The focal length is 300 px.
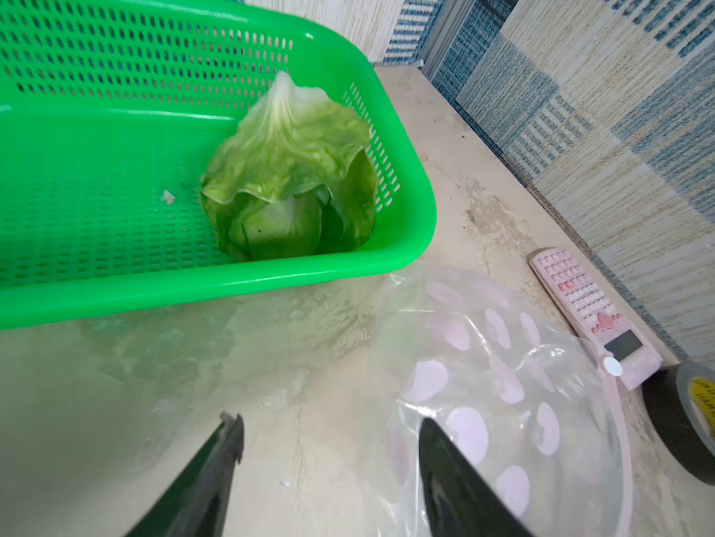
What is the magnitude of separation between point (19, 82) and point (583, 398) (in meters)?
0.58

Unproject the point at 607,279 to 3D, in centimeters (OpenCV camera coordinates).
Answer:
(36.0, 1.4, 47.2)

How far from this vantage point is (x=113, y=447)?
0.547 feet

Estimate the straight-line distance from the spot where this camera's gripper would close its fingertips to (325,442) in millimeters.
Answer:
135

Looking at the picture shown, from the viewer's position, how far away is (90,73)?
23.8 cm

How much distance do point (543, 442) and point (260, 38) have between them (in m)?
0.43

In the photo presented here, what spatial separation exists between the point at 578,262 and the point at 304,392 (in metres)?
0.40

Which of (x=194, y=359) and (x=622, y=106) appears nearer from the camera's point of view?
(x=194, y=359)

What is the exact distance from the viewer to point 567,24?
41.7 centimetres

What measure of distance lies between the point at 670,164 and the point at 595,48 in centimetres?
16.2

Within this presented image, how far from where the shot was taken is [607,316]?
37.0 centimetres

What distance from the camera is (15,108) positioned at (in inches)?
8.80

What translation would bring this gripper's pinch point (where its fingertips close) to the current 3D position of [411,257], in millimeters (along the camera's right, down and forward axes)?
(43, -55, 103)

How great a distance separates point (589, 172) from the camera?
0.45 meters

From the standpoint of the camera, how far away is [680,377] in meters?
0.34

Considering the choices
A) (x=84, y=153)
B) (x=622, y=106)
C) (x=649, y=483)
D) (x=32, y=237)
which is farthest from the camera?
(x=622, y=106)

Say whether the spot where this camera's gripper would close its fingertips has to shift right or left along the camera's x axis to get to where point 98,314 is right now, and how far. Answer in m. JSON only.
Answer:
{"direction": "left", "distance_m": 0.101}

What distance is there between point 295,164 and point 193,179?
0.13 m

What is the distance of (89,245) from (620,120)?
587mm

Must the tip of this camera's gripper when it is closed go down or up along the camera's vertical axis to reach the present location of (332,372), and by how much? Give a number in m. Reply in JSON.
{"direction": "down", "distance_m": 0.028}

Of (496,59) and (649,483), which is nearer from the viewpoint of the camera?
(649,483)

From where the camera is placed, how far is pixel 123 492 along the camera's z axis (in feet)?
0.53

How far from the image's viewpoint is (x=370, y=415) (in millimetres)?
233

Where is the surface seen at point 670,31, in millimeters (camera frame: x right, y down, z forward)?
(338, -241, 354)

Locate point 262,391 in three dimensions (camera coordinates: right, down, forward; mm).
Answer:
(-69, 82, 211)

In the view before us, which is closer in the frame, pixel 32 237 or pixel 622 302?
pixel 32 237

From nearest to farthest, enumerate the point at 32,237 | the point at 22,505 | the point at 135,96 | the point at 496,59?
1. the point at 22,505
2. the point at 32,237
3. the point at 135,96
4. the point at 496,59
